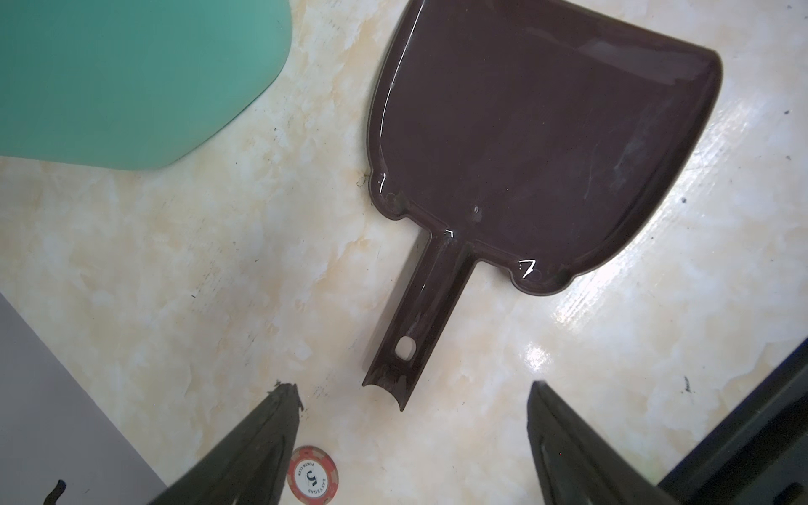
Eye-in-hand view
Question: hand right of the dark brown dustpan at (540, 111)? True or false?
Answer: False

Question: Where the red-and-white poker chip at (312, 479) is the reference, is the dark brown dustpan at (540, 111) right or left of it in the photo?
Answer: Right

Question: In the image, does the dark brown dustpan at (540, 111) appear up or down from the red-and-white poker chip at (312, 479)?
Answer: Up

Question: Will moving the gripper forward by 10 centimetres overshoot the red-and-white poker chip at (312, 479) at the fingertips? True or false?
Answer: True

